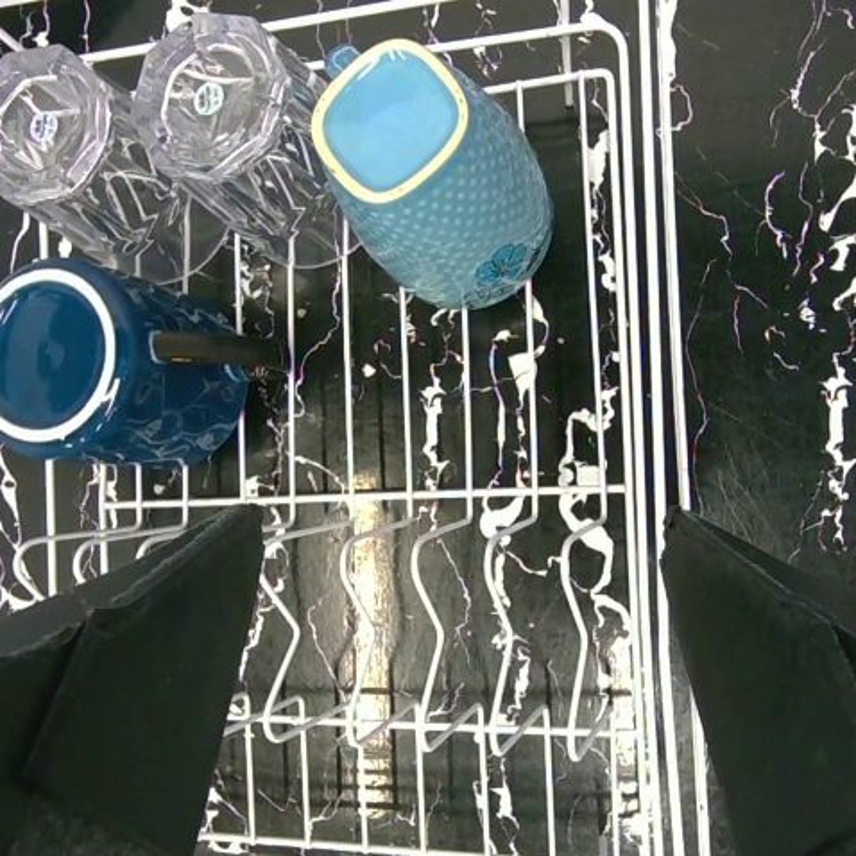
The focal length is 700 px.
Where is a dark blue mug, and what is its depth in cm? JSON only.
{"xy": [97, 366], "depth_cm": 27.3}
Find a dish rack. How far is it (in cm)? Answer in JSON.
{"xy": [455, 690], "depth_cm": 35.1}
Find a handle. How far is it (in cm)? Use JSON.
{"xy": [262, 357], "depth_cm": 31.7}
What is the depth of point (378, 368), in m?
0.362
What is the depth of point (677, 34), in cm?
33.6
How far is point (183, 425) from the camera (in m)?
0.315
